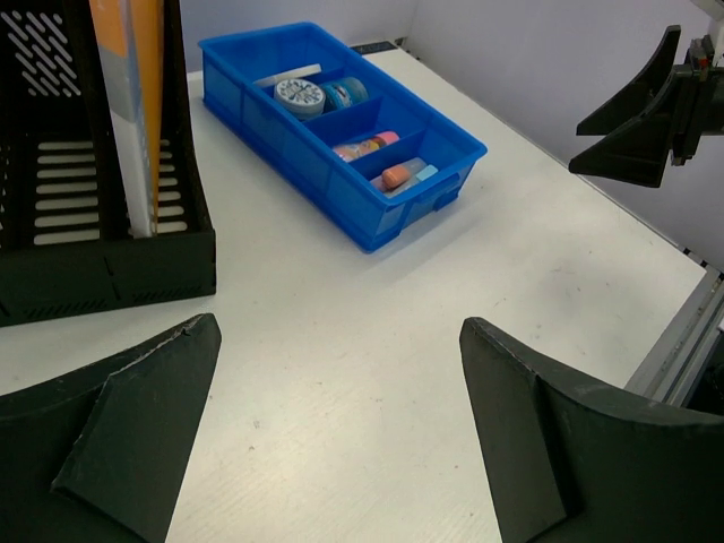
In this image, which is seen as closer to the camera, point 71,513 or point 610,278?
point 71,513

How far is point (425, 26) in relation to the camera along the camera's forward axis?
0.896 metres

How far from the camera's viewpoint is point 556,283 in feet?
1.830

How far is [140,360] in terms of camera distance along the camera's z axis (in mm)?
101

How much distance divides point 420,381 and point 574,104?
0.597 meters

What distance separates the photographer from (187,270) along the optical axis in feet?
1.311

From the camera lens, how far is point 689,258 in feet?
2.286

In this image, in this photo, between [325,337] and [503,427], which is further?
[325,337]

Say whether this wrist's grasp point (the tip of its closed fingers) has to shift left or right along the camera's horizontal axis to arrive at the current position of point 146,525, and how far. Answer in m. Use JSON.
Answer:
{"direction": "left", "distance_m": 0.042}

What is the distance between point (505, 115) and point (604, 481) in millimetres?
887

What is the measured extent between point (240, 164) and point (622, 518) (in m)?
0.557

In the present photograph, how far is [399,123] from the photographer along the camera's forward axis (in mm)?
625

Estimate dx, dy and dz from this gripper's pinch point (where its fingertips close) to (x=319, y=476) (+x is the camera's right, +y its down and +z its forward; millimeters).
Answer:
(-22, 144, 205)

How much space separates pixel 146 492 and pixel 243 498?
0.861 feet

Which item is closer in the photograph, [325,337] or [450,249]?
[325,337]

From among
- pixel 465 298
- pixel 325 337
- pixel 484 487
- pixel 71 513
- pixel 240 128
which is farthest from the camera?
pixel 240 128

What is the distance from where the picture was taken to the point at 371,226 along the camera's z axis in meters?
0.488

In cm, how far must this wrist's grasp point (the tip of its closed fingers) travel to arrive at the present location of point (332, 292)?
32.1

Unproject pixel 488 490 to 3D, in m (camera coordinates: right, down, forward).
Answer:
(0.115, 0.184, 0.378)

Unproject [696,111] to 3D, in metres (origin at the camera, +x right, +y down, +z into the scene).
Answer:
(0.281, -0.135, 0.360)

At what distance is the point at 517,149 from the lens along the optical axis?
2.422 ft

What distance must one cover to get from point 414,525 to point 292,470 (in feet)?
0.347

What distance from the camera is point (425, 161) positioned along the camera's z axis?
2.040 feet

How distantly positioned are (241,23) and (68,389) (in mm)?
712

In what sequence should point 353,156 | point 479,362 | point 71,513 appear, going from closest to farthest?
1. point 71,513
2. point 479,362
3. point 353,156

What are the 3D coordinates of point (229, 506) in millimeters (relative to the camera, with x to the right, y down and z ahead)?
(-92, 171, 327)

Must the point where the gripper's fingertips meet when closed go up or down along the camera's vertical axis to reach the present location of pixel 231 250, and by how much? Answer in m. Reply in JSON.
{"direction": "up", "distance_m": 0.044}
